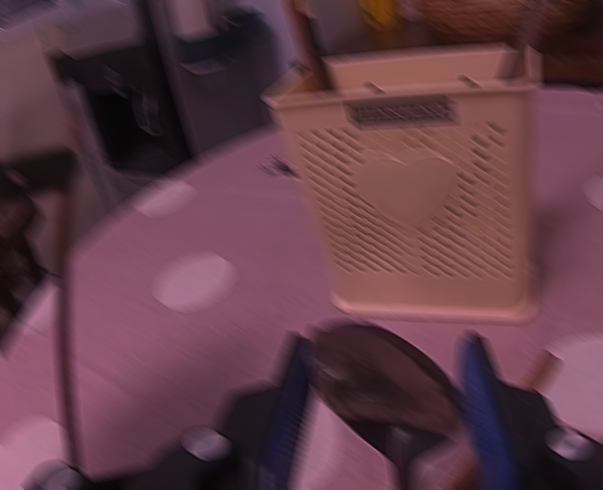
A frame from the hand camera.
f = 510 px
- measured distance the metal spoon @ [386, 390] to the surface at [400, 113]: 15.9 cm.
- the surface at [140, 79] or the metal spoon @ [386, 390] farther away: The surface at [140, 79].
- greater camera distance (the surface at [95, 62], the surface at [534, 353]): The surface at [95, 62].
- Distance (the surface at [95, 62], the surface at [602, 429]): 112.2 cm.
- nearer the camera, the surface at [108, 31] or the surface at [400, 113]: The surface at [400, 113].
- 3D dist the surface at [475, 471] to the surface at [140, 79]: 96.6 cm.
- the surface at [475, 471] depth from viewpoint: 22.1 cm.
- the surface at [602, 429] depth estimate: 21.5 cm.
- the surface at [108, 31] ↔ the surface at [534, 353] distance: 97.7 cm.
